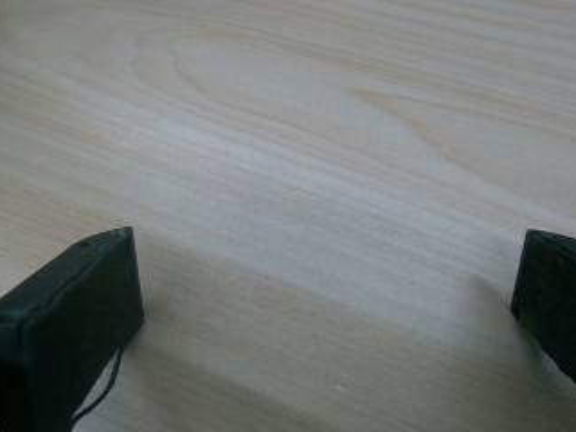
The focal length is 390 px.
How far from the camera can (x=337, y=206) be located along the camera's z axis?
0.111 metres

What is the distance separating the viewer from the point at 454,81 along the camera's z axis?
13.3 centimetres

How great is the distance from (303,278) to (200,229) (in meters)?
0.031

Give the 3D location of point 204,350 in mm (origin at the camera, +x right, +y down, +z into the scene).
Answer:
(-20, 32, 93)

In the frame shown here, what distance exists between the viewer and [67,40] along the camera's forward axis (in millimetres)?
144

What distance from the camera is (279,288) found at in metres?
0.100

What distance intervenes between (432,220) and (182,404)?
7.9cm

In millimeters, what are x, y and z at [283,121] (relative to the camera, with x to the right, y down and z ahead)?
(-1, -30, 125)

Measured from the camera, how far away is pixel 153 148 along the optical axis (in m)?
0.121

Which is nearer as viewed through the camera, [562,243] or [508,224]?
[562,243]

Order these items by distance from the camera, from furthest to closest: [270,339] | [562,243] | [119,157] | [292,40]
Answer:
1. [292,40]
2. [119,157]
3. [270,339]
4. [562,243]

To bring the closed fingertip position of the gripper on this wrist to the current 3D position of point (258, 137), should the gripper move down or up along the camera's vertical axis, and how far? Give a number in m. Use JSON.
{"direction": "up", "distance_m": 0.031}

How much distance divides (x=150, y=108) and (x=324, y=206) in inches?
2.62

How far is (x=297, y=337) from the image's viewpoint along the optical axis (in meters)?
0.094

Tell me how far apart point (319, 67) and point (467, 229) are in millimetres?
73

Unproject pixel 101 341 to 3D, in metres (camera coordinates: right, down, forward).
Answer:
(-0.033, 0.022, 0.070)

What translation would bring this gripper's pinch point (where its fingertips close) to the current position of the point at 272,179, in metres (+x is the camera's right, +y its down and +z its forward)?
(-0.014, -0.017, 0.003)

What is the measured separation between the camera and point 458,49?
140mm

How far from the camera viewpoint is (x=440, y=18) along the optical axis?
0.148m

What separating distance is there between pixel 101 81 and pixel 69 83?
0.037 ft

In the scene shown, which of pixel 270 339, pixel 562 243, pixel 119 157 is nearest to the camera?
pixel 562 243

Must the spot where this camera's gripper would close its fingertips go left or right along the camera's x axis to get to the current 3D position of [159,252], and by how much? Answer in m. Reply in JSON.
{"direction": "left", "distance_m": 0.044}

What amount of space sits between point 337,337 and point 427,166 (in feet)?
0.190

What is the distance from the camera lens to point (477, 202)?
0.364 feet

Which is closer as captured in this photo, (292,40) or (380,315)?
(380,315)

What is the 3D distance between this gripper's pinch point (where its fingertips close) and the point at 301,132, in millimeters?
35

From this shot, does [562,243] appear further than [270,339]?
No
